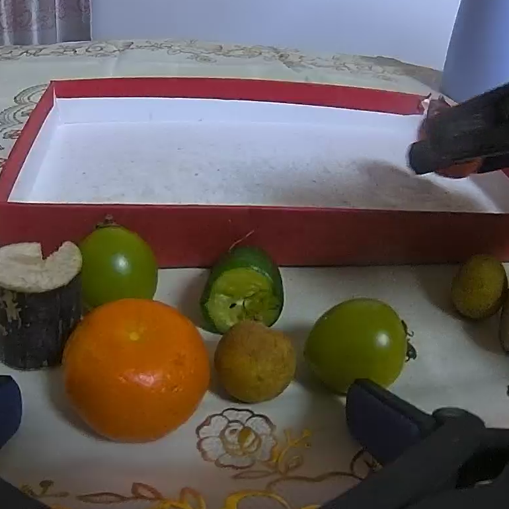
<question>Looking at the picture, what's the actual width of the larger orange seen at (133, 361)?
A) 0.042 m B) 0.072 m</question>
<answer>A) 0.042 m</answer>
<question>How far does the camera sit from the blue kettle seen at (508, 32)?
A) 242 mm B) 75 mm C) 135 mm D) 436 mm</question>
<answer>D) 436 mm</answer>
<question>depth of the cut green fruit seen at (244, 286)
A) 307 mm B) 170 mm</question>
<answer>B) 170 mm</answer>
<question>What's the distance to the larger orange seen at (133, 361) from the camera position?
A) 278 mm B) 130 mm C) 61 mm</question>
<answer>B) 130 mm</answer>
